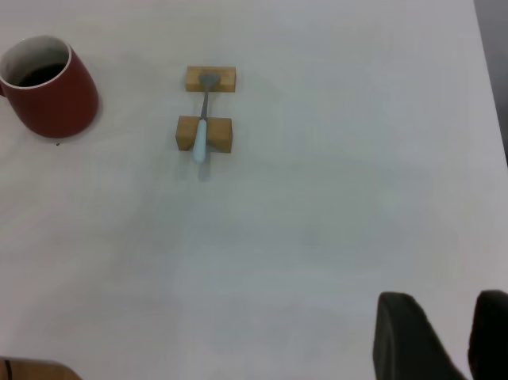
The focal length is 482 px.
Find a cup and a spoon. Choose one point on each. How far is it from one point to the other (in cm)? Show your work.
Cup: pixel (49, 87), depth ~ 50.3 cm
Spoon: pixel (202, 131), depth ~ 53.3 cm
Offset across the image ~ 15.9 cm
Depth offset = 53.3 - 50.3 = 3.0 cm
Straight-line distance = sqrt(offset across the image**2 + depth offset**2) = sqrt(15.9**2 + 3.0**2) = 16.2 cm
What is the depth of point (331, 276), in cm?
48.2
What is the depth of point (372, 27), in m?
0.653
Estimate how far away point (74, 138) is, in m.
0.565
